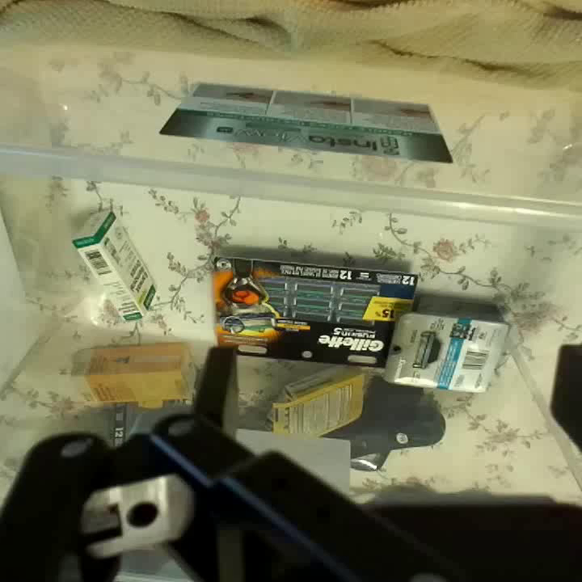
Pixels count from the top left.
distance camera the dark Gillette carton seen at 301,312
Measure in centimetres. Roughly is fine. Number only.
Answer:
59
depth of the yellow label seen at 386,308
Measure in centimetres. Roughly is fine. Number only.
Answer:
58
how long the dark Gillette carton seen at 301,312 is, in centimetres? Roughly is fine. Number only.
Answer:
18
Roughly how far is the yellow label seen at 386,308 from the dark Gillette carton seen at 301,312 in the actual scene, in centimetres? Roughly is fine. Number only.
Answer:
8
